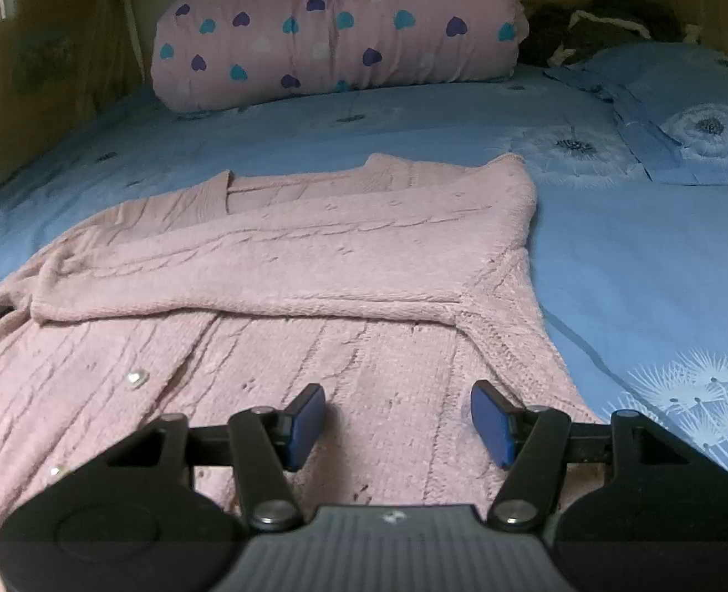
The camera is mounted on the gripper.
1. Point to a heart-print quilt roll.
(334, 35)
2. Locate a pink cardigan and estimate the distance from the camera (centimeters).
(278, 283), 24.1 centimeters
